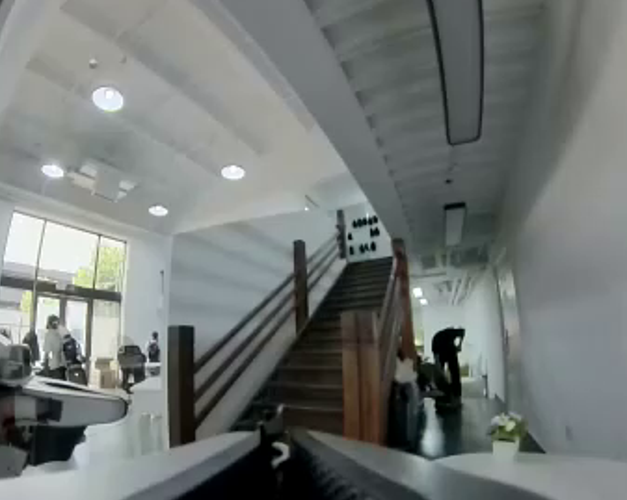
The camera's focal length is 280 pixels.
I'd like the distance from the camera to the spot at pixel 514,307. Use feet.
Answer:
About 9.6 ft from the camera.
Say which is nearer to the lens: the spot at pixel 235,290 or the spot at pixel 378,244.
Answer:
Pretty sure it's the spot at pixel 235,290.
Distance of the spot at pixel 168,342 from the lens in feet?
Answer:
I'd say 6.0 ft.
Next, the distance between the spot at pixel 378,244 and the spot at pixel 235,290. Use feet.
Answer:
Roughly 17.8 ft.
Tell me the distance from the viewpoint to the spot at pixel 525,184. Use feet.
Answer:
Approximately 7.0 ft.
What depth does the camera see the spot at pixel 73,155 at in feet?
Answer:
Its depth is about 15.6 ft.
Find the distance between the spot at pixel 125,123 and the camera. Use feet.
Answer:
Depth: 14.9 ft.
